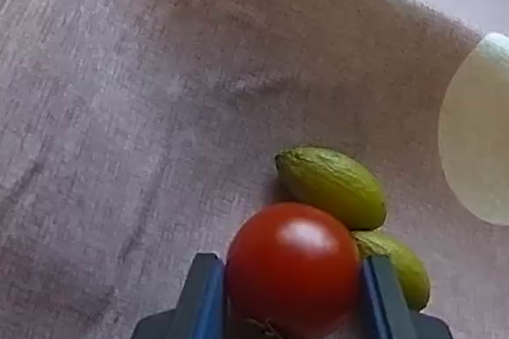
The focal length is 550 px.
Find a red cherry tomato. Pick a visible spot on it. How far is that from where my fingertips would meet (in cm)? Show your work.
Where the fingertips would meet: pixel (297, 278), depth ≈ 13.1 cm
Red cherry tomato: pixel (294, 262), depth ≈ 11.4 cm
Forward = object depth - fingertip depth = 11.4 - 13.1 = -1.7 cm
Right of the fingertips ≈ -0.1 cm
Down from the fingertips ≈ -0.8 cm
Total distance = √(forward² + right² + down²) = √((-1.7)² + (-0.1)² + (-0.8)²) = 1.9 cm
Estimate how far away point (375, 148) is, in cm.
15.9
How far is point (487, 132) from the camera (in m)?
0.172
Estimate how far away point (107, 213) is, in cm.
11.6
